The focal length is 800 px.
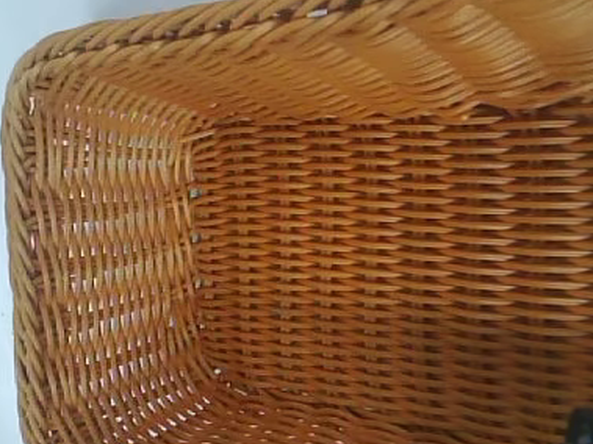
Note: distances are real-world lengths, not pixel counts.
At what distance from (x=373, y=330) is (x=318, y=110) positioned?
8.9cm

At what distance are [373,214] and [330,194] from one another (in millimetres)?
20

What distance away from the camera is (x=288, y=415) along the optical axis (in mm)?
331

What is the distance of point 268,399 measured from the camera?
34.4cm

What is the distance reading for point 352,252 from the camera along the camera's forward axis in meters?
0.315

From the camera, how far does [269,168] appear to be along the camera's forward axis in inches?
13.25

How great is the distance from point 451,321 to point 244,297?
0.098 m

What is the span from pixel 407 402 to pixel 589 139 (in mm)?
118

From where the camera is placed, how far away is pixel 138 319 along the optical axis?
34.1 centimetres

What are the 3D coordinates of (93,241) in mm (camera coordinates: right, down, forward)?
(-83, 8, 321)

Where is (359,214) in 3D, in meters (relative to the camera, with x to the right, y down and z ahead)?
(0.025, -0.003, 0.312)

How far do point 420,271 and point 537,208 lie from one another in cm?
4.9

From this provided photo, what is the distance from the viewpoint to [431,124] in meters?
0.290

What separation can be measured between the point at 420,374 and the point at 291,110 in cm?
11.2

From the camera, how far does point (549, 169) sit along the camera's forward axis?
0.267 meters

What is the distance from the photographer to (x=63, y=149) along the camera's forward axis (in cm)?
30.8

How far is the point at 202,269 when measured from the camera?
362 millimetres

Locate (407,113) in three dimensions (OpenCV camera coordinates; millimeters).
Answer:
(40, -39, 288)
